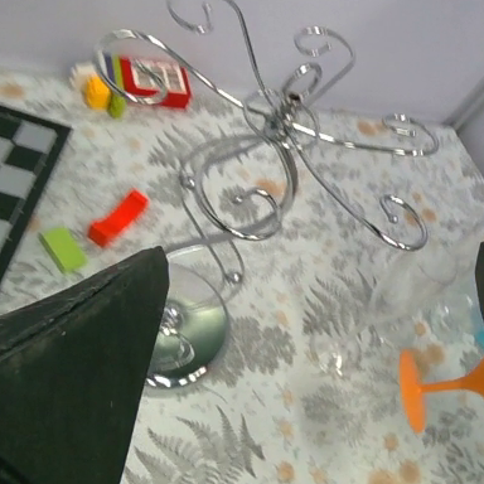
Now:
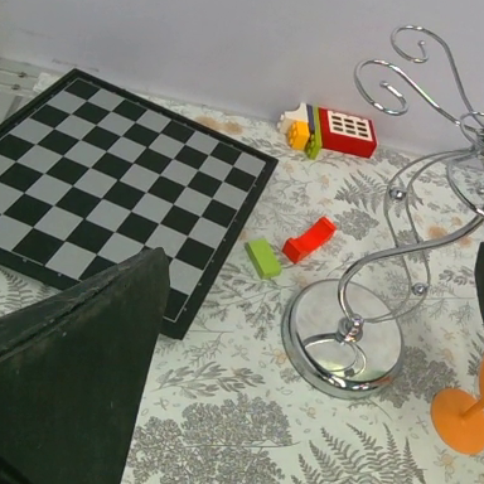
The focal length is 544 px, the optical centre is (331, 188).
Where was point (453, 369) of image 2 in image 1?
[288, 332]
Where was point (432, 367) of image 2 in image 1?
[266, 334]
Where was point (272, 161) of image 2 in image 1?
[64, 130]
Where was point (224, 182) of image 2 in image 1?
[2, 164]
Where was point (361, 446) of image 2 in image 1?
[193, 438]
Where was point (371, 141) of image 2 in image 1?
[184, 92]
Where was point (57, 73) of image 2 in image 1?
out of view
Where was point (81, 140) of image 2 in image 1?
out of view
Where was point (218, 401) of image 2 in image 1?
hidden
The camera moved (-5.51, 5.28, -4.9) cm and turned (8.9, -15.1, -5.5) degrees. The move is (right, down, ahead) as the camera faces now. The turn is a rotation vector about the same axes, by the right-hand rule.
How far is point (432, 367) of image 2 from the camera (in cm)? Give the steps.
Match in image 1: (266, 334)
Lens distortion: small
Corrected for the turn = (266, 334) rotated by (-8.9, 15.1, 5.5) degrees = (392, 429)
Disparity in y = 429 - 367 = 62 px
Pixels from centre = 429 - 188 = 241 px
Depth = (focal length * move down - pixels from centre * move ahead) / disparity = (544 * 5.28 - 241 * (-4.9)) / 62 = (2872.32 - (-1180.9)) / 62 = 4053.22 / 62 = 65.4 cm
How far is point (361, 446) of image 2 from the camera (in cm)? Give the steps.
Match in image 1: (193, 438)
Lens distortion: small
Corrected for the turn = (193, 438) rotated by (-8.9, 15.1, 5.5) degrees = (306, 528)
Disparity in y = 528 - 446 = 82 px
Pixels from centre = 528 - 188 = 340 px
Depth = (focal length * move down - pixels from centre * move ahead) / disparity = (544 * 5.28 - 340 * (-4.9)) / 82 = (2872.32 - (-1666)) / 82 = 4538.32 / 82 = 55.3 cm
